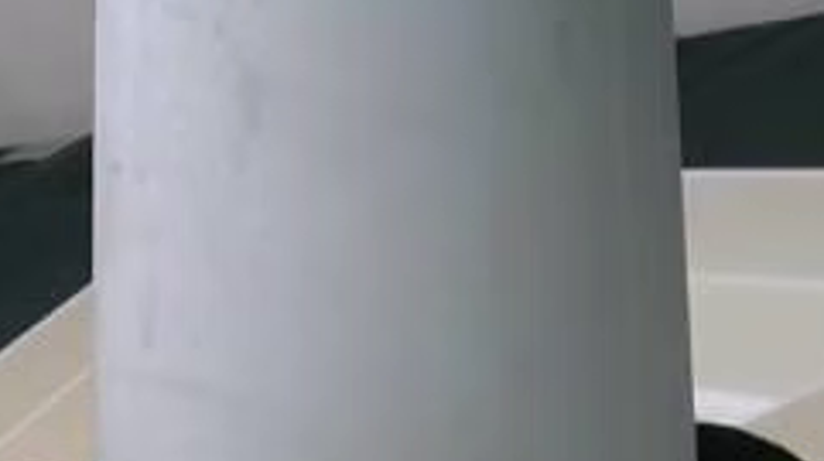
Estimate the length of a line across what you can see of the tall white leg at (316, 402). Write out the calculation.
Real span ≈ 3.5 cm
Opposite edges: (100, 402), (688, 402)
Span in the image = 688 − 100 = 588 px
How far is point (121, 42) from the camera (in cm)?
8.4
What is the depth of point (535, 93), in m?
0.076
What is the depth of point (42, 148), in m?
0.732
